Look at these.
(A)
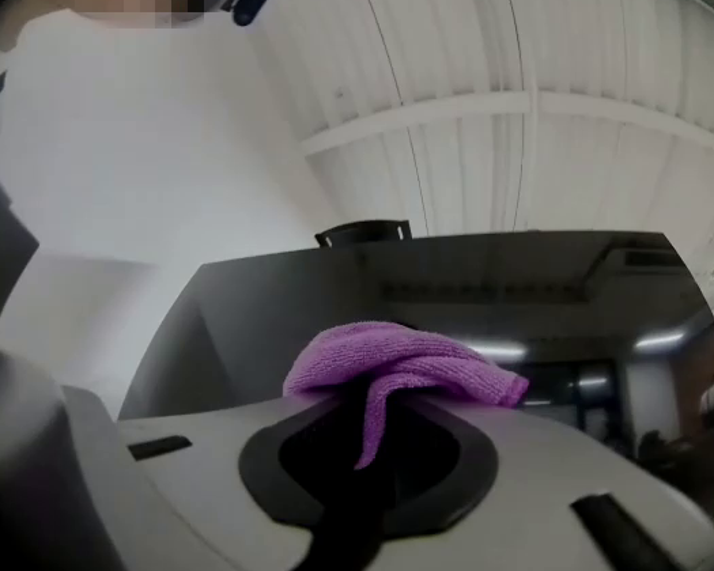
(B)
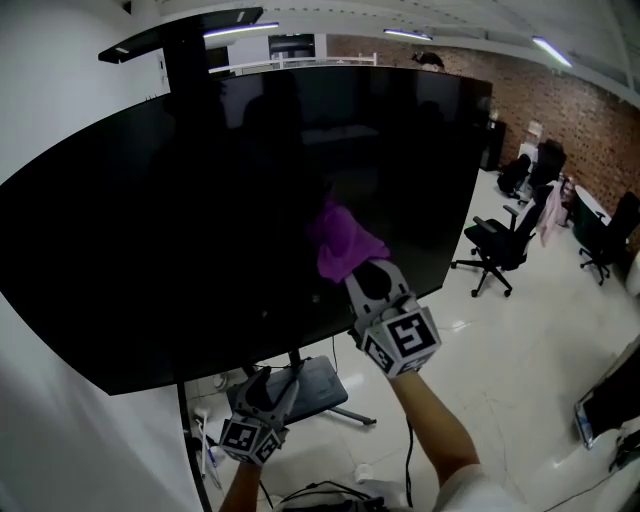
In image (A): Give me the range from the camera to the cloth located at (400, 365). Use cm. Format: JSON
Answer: {"estimate_cm": 9.7}
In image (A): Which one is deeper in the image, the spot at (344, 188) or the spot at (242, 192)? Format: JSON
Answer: {"estimate": "spot at (344, 188)"}
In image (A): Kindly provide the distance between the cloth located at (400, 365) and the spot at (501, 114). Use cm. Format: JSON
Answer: {"estimate_cm": 148.9}
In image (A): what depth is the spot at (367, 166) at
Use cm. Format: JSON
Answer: {"estimate_cm": 136.5}
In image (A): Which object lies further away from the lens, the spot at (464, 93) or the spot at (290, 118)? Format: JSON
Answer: {"estimate": "spot at (290, 118)"}
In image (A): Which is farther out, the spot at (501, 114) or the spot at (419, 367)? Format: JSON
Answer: {"estimate": "spot at (501, 114)"}
